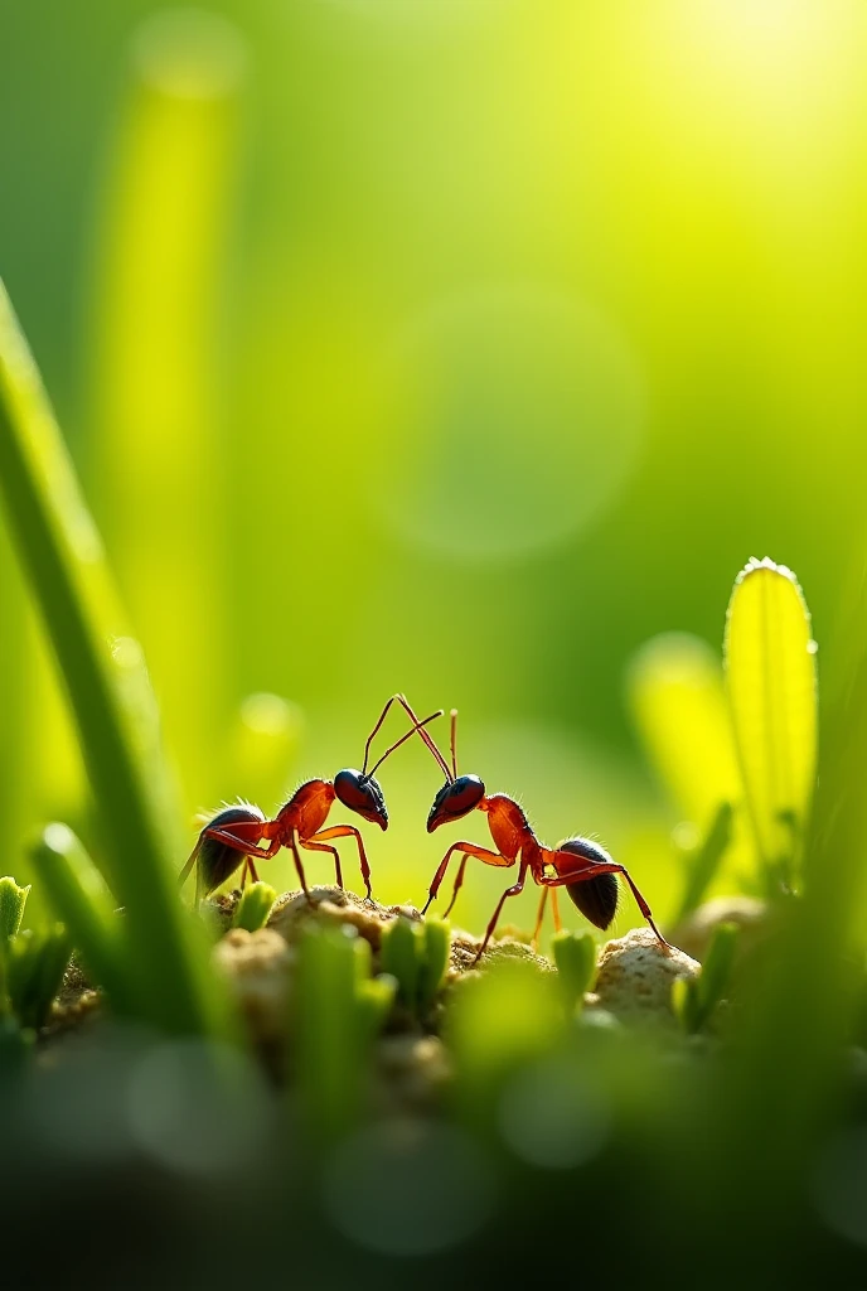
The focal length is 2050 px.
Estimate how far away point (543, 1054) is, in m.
0.044
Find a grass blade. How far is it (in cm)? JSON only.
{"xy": [771, 706], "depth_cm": 5.5}
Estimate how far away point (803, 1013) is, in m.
0.042
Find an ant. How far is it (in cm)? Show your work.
Position in the image: (295, 821)
Endpoints: (182, 883), (442, 710)
Apparent span = √((442 - 182)² + (883 - 710)²) = 312 px
Physical span ≈ 1.1 cm
Distance from the camera = focal length × physical span / apparent span = 2050 × 1.1 / 312 = 7.2 cm
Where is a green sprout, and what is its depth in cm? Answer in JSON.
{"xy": [335, 1024], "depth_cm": 4.4}
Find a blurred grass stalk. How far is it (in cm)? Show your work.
Position in the image: (173, 371)
Endpoints: (166, 15), (193, 803)
Apparent span = √((193 - 166)² + (803 - 15)²) = 788 px
Physical span ≈ 3.3 cm
Distance from the camera = focal length × physical span / apparent span = 2050 × 3.3 / 788 = 8.6 cm
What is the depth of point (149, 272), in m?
0.086
